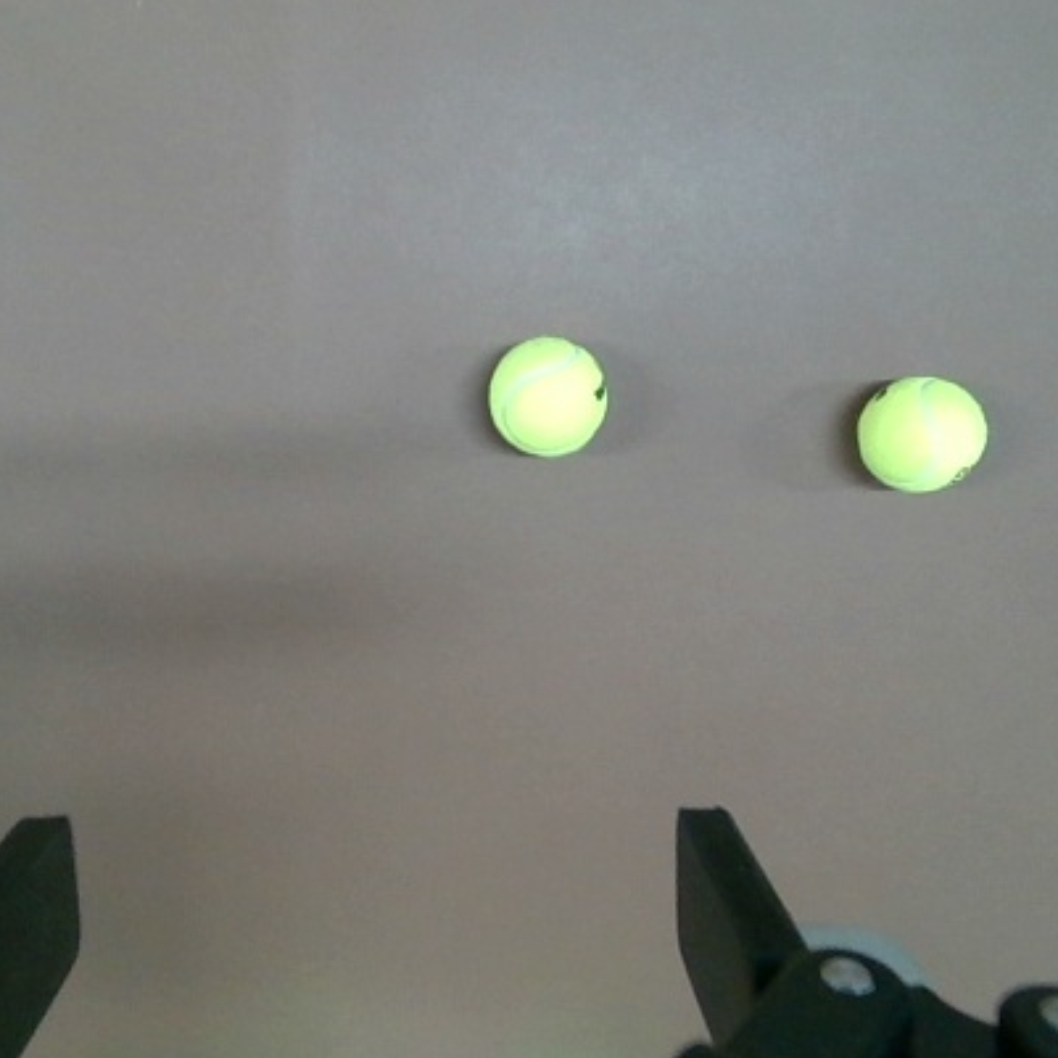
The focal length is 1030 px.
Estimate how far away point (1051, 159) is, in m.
0.590
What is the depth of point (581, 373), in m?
0.558
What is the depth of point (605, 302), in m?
0.605
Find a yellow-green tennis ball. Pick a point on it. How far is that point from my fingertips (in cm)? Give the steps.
Where the fingertips would meet: at (377, 829), depth ≈ 16.4 cm
Yellow-green tennis ball: at (547, 381), depth ≈ 55.6 cm
Ahead = object depth - fingertip depth = 55.6 - 16.4 = 39.2 cm
Right of the fingertips ≈ 6.7 cm
Down from the fingertips ≈ -10.1 cm
Straight-line distance = sqrt(ahead^2 + right^2 + down^2) = sqrt(39.2^2 + 6.7^2 + (-10.1)^2) = 41.0 cm
